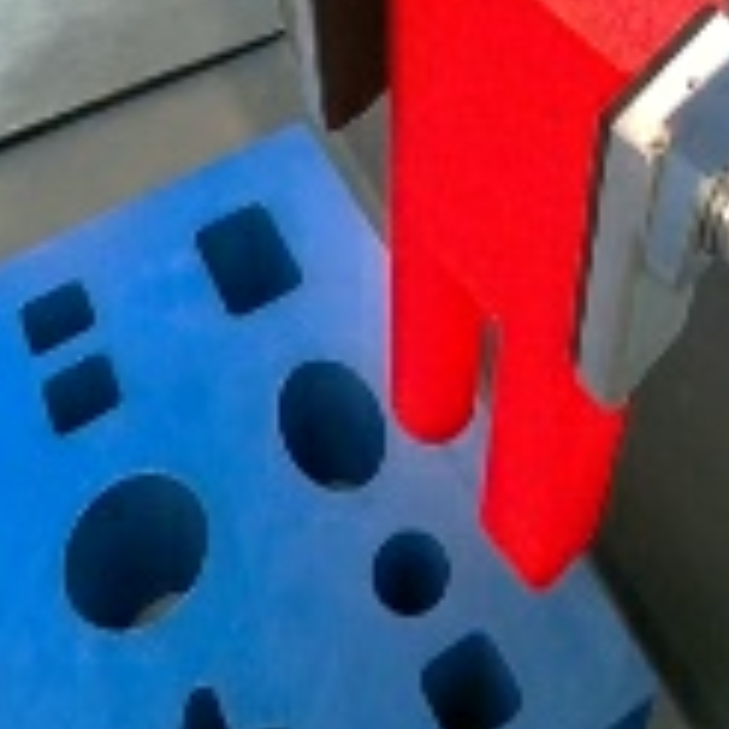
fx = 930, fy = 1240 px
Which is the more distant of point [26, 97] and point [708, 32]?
point [26, 97]
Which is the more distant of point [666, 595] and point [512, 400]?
point [666, 595]
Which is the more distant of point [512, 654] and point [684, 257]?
point [512, 654]
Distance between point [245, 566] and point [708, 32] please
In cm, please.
roughly 19.8 cm
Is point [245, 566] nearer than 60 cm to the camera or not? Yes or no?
yes
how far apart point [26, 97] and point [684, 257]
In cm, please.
roughly 43.3 cm
